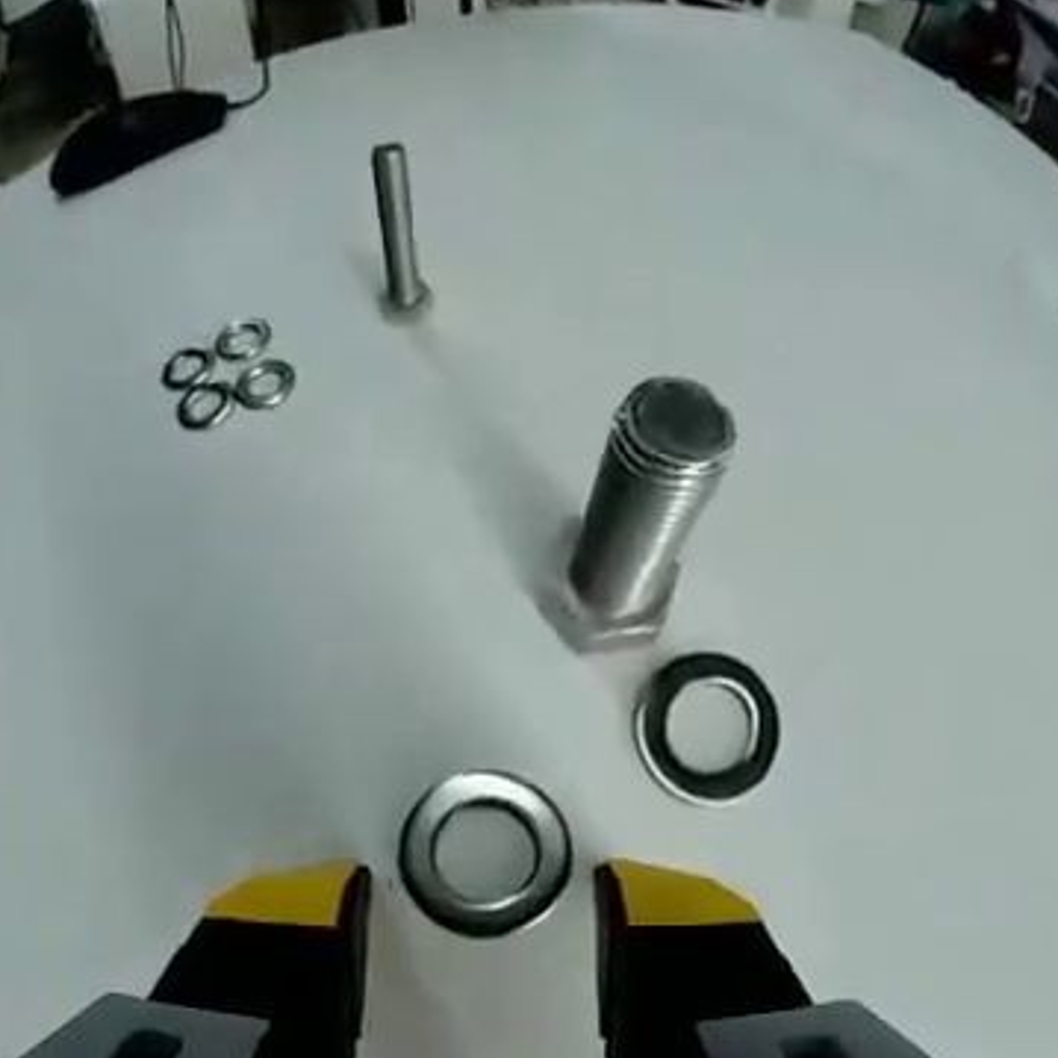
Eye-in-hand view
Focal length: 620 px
Q: On screen, must the dark washer seen at (708, 726) move down or up to reach the thin stud seen at (399, 225)?
A: up
Q: Which way across the photo must the dark washer seen at (708, 726) be dragged so that it reaches the thin stud seen at (399, 225)? Answer right or left.
A: left
Q: left or right: which way does the thick threaded stud seen at (643, 514) go to reach the thin stud seen at (399, 225)?
A: left
Q: i need to know: does the thick threaded stud seen at (643, 514) go farther from the camera or closer to the camera when it's moved to the thin stud seen at (399, 225)?
A: farther
Q: in this photo, which way does the dark washer seen at (708, 726) have to slide to end up at the large silver washer seen at (490, 856): right or left?
A: left
Q: If the robot picked up the thick threaded stud seen at (643, 514) and carried it over to the dark washer seen at (708, 726), would it move up or down in the image?
A: down
Q: Does the large silver washer seen at (490, 856) need to move down or up in the image so that it reaches the thick threaded stud seen at (643, 514)?
A: up
